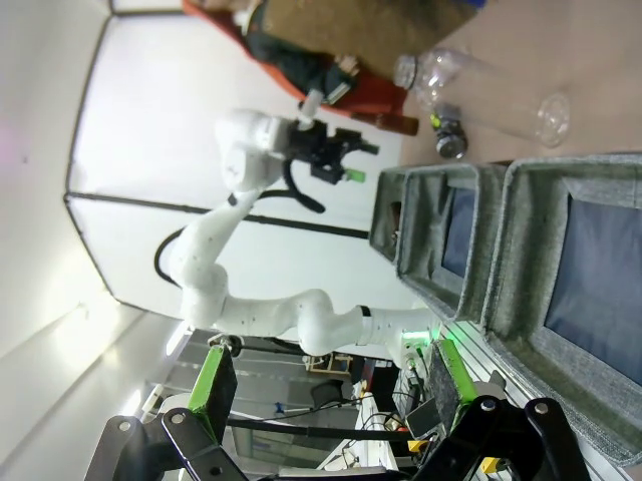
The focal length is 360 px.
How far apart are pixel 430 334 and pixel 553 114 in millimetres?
737

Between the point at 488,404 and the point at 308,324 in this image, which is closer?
the point at 488,404

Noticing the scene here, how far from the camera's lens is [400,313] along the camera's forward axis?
41.54 inches

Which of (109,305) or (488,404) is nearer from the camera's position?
(488,404)

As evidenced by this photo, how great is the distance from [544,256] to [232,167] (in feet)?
1.97

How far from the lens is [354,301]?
1676mm

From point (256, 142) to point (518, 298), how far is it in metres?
0.55

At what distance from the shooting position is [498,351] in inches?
14.74

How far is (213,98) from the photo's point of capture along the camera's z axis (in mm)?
1365

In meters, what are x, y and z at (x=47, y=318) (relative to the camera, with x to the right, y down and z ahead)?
(-1.569, 0.403, 1.644)

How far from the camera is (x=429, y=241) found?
73.5 cm

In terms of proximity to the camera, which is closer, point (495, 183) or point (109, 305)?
point (495, 183)

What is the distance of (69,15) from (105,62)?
12.89 inches

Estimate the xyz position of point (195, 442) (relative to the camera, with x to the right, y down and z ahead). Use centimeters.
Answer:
(-3.8, 5.9, 9.5)

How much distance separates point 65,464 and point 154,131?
2.12 m

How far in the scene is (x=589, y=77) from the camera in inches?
12.69

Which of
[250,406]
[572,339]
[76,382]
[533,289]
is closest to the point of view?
[572,339]

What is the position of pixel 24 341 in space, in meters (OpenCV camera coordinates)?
(-1.653, 0.520, 1.495)

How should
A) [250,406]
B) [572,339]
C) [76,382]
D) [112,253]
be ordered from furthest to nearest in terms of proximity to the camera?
[250,406]
[76,382]
[112,253]
[572,339]

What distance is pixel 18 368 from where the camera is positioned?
1.41 m

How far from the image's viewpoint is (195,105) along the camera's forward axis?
4.504 feet

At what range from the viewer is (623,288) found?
26.8 cm

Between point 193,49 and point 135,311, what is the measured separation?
2.49 m
